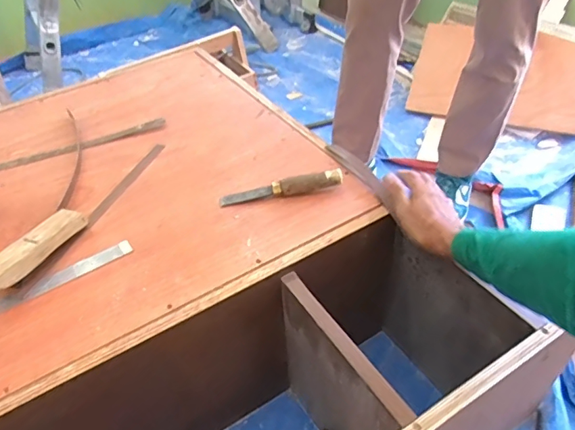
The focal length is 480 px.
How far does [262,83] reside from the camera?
178.5cm

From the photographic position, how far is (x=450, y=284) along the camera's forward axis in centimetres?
74.1

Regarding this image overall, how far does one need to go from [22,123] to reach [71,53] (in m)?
1.19

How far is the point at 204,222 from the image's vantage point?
765mm

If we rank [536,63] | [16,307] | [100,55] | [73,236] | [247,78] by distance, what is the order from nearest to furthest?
1. [16,307]
2. [73,236]
3. [536,63]
4. [247,78]
5. [100,55]

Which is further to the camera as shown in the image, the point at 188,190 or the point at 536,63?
the point at 536,63

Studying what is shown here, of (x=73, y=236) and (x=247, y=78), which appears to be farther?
(x=247, y=78)

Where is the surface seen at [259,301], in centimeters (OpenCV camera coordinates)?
(-4.7, 14.6, 80.3)

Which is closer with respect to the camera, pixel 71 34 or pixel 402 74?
pixel 402 74

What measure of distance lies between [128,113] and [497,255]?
79.1 cm

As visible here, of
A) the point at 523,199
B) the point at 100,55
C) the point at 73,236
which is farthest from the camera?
the point at 100,55

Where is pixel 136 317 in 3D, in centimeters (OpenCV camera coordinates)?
(-20.2, 13.8, 63.9)

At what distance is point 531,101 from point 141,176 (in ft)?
3.85

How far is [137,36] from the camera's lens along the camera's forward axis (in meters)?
2.14

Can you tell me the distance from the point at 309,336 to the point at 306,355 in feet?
0.16

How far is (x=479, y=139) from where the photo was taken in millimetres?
1132

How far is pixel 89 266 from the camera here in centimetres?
71.3

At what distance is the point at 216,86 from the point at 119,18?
1.40 m

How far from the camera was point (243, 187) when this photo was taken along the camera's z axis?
2.714ft

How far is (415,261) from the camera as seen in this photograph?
0.78m

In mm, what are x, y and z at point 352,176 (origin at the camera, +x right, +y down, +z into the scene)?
(111, -67, 829)

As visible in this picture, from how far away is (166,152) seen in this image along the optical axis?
35.82 inches

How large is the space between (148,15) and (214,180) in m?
1.69
